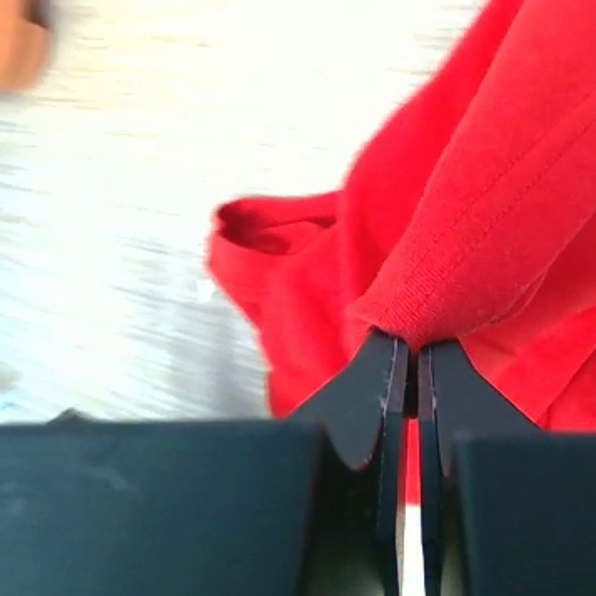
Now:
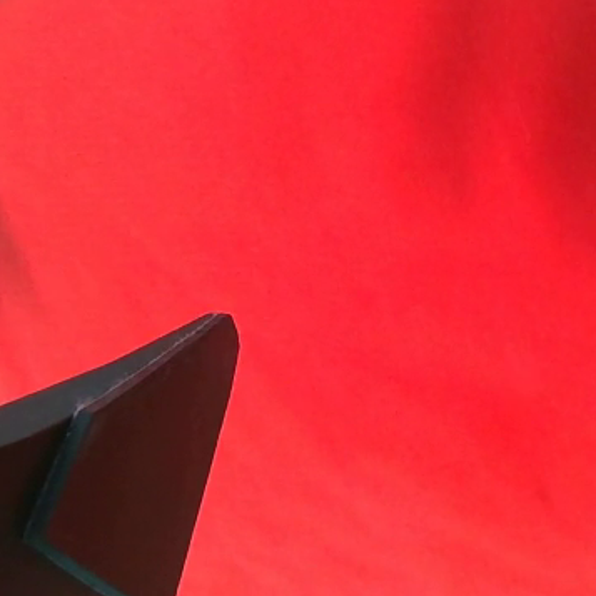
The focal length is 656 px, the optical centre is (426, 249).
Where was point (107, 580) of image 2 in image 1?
on the gripper
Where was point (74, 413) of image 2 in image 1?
on the gripper
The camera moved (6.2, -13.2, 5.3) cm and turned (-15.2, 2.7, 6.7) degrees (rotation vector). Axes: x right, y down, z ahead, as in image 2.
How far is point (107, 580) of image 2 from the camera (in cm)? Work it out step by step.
Match in image 1: it moves with the camera, so can't triangulate
Depth ~ 9.1 cm
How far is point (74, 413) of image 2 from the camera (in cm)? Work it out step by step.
Match in image 1: it moves with the camera, so can't triangulate
Depth ~ 8.5 cm
